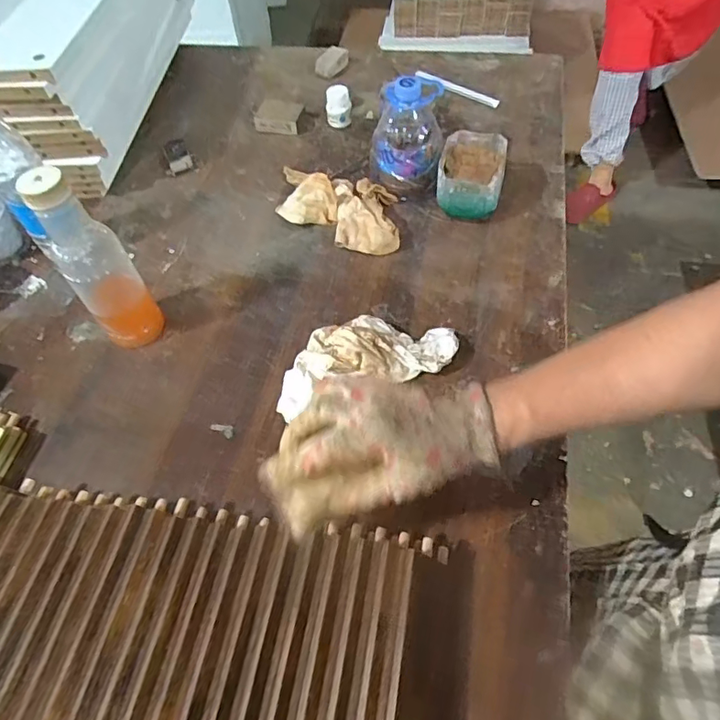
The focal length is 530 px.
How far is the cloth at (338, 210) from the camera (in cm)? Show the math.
Endpoints: (276, 209), (399, 231)
True size ≈ 16.2 cm
Apparent size = √((399 - 276)² + (231 - 209)²) = 125 px
Distance = focal length × true size / apparent size = 530 × 16.2 / 125 = 68.7 cm
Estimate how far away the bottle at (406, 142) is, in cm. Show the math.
Endpoints: (420, 77), (398, 194)
True size ≈ 15.1 cm
Apparent size = √((420 - 398)² + (194 - 77)²) = 119 px
Distance = focal length × true size / apparent size = 530 × 15.1 / 119 = 67.3 cm
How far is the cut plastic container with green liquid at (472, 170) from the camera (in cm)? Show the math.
Endpoints: (471, 131), (471, 220)
True size ≈ 11.2 cm
Apparent size = 220 - 131 = 89 px
Distance = focal length × true size / apparent size = 530 × 11.2 / 89 = 66.7 cm
